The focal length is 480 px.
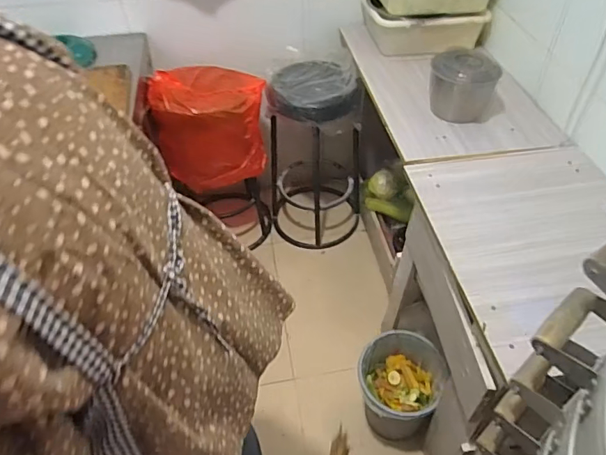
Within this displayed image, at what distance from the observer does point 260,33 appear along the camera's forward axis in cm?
175.7

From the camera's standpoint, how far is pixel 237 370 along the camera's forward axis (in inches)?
27.09

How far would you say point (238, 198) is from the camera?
198.9cm

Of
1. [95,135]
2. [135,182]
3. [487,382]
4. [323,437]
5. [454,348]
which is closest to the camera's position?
[95,135]

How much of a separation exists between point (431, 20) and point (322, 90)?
431 millimetres

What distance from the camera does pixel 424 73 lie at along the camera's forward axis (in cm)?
154.0

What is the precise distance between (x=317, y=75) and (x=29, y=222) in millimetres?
1446

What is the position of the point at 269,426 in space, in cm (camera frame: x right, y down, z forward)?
(-9.9, 60.8, 150.3)

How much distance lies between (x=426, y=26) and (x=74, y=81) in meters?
1.35

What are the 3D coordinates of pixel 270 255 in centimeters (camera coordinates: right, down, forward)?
(-13.1, 11.4, 200.0)

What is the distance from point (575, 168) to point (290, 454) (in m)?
1.14

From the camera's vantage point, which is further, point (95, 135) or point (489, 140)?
point (489, 140)

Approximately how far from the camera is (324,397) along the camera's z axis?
1.53 m

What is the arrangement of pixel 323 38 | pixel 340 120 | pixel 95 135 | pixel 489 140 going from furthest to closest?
pixel 323 38
pixel 340 120
pixel 489 140
pixel 95 135

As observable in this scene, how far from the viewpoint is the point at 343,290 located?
191.4 cm

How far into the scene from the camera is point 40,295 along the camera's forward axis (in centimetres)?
39.1

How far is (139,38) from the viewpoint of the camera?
5.422 ft

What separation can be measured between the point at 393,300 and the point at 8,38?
130.0 centimetres

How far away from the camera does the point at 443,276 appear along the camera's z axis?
1.04 metres

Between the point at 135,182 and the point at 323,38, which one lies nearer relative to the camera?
the point at 135,182

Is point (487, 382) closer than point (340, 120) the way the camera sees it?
Yes

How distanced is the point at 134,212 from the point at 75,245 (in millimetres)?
86

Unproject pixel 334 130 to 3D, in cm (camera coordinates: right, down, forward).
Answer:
(11.2, -33.8, 164.1)
